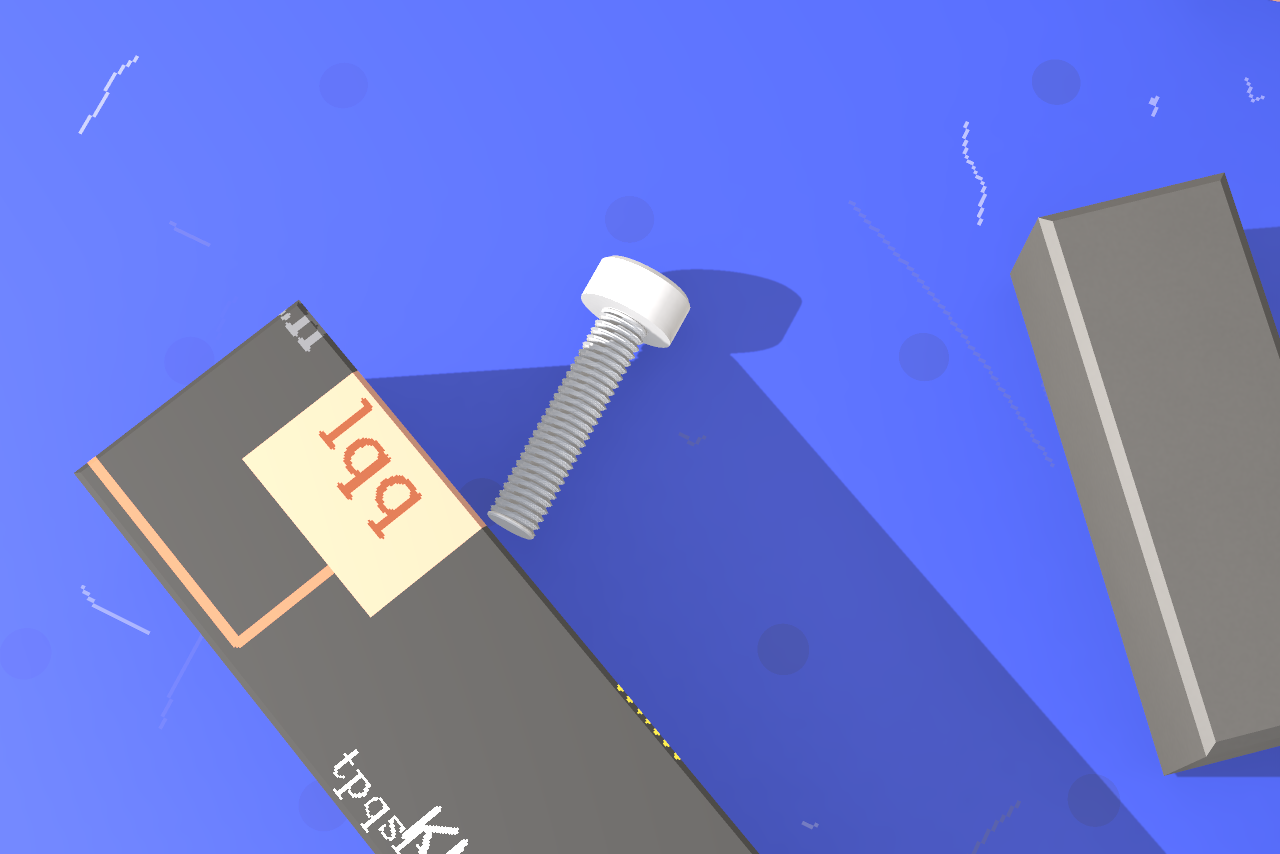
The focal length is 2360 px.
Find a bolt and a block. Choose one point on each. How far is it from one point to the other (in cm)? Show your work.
Bolt: pixel (620, 327), depth ≈ 34.9 cm
Block: pixel (1171, 448), depth ≈ 32.6 cm
Difference across the image ≈ 7.8 cm
Depth difference = 34.9 − 32.6 = 2.3 cm
Distance = √(difference across the image² + depth difference²) = √(7.8² + 2.3²) = 8.1 cm
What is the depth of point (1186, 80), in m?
0.370
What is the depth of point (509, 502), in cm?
34.2
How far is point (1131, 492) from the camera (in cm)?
32.5
